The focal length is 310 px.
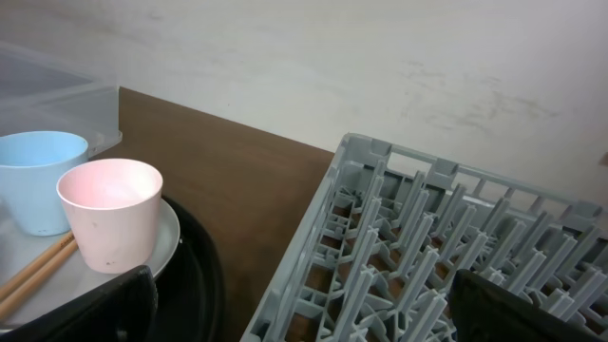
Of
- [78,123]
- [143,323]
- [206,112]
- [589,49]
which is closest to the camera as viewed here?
[143,323]

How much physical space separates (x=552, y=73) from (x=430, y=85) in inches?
7.04

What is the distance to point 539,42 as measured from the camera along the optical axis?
472mm

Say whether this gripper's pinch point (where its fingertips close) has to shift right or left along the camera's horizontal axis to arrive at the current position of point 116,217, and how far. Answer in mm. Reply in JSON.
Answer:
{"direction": "left", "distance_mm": 138}

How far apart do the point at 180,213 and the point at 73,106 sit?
0.212m

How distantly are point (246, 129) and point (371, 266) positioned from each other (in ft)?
1.364

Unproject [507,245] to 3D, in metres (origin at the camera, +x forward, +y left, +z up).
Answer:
(0.339, -0.229, -0.084)

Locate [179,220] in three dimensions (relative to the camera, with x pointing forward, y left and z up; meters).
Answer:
(0.306, 0.121, -0.051)

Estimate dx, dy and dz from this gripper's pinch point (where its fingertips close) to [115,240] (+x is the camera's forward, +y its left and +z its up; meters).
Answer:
(0.143, 0.144, -0.020)

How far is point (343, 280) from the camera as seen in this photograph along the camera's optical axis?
0.317 m

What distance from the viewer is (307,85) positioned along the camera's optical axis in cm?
60.3

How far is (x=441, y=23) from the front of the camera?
49.8 centimetres

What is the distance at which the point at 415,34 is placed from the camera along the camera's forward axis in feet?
1.691

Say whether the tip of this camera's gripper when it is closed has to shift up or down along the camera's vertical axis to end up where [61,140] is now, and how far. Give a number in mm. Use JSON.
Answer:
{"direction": "up", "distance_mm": 65}

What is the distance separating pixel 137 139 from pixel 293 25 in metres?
0.343

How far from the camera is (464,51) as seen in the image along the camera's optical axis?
19.90 inches

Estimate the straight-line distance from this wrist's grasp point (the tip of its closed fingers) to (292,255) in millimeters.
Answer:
119

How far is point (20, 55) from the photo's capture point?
48.8cm

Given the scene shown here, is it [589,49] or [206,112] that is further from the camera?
[206,112]

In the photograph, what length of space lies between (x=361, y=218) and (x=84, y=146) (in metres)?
0.316

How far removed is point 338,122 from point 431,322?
0.438 metres

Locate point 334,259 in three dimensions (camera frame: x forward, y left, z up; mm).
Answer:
(336, -37, -98)

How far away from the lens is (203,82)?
66.6 cm

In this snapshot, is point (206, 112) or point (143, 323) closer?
point (143, 323)

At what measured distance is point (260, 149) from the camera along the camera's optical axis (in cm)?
58.8

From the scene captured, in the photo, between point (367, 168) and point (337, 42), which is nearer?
point (367, 168)

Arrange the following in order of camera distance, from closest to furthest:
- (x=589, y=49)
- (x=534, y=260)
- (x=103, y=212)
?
(x=103, y=212), (x=534, y=260), (x=589, y=49)
